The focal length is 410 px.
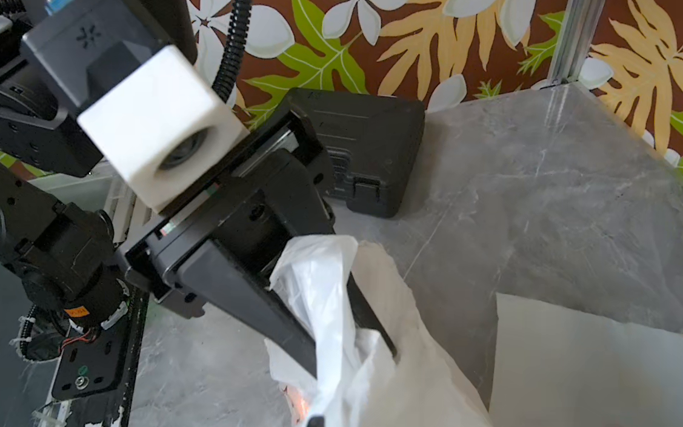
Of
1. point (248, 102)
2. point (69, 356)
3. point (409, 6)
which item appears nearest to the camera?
point (69, 356)

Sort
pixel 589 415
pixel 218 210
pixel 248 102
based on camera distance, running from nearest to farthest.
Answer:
pixel 218 210
pixel 589 415
pixel 248 102

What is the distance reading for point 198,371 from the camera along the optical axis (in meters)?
0.444

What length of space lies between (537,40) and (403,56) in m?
0.243

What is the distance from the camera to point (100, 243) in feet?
1.418

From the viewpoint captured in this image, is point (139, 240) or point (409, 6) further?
point (409, 6)

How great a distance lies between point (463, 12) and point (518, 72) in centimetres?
17.4

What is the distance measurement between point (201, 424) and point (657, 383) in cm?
43.1

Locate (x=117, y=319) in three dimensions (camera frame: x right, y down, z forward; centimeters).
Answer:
(-27.1, 12.0, 48.4)

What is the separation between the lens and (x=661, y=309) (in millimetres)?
442

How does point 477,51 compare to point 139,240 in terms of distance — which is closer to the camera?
point 139,240

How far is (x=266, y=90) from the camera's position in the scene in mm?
681

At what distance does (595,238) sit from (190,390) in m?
0.497

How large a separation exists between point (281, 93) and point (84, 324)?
0.431 meters

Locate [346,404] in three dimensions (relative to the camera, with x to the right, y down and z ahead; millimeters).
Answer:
(1, 43, 99)

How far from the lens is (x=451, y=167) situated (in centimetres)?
61.3

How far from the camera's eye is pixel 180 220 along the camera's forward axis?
16.8 cm

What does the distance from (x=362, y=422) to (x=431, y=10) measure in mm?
663

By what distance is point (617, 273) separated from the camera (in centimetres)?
47.5

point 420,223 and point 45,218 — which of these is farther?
point 420,223

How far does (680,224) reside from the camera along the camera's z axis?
0.509m

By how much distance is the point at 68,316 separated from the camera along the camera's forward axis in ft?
1.508

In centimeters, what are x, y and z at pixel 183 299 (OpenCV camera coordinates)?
(-7.5, 3.8, 19.1)
